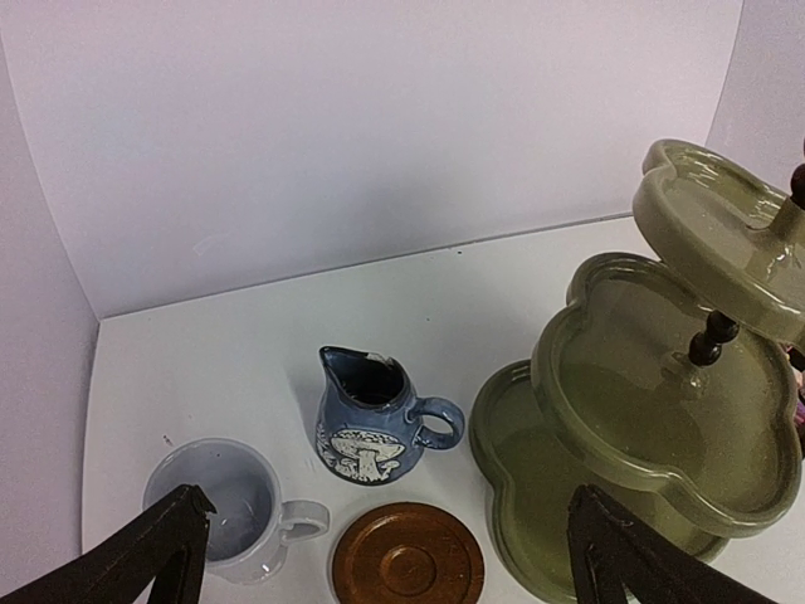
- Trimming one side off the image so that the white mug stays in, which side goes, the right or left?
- Right.
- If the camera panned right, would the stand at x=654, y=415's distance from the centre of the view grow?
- No.
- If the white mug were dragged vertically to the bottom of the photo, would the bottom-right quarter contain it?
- No.
